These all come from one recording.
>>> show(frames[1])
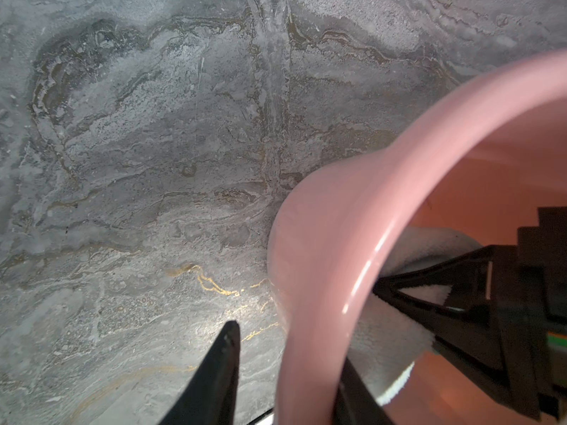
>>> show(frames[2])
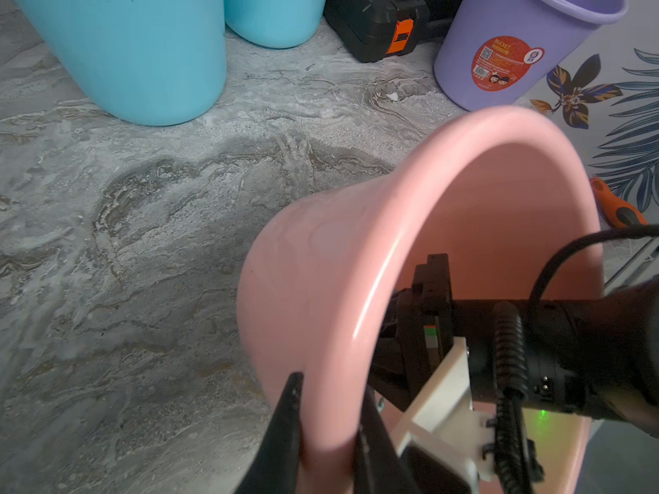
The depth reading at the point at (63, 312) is 24 cm.
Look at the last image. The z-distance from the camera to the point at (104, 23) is 21 cm.
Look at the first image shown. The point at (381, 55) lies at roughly 25 cm from the camera.
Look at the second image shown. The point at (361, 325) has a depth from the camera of 7 cm.
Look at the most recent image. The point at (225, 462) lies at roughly 23 cm from the camera.
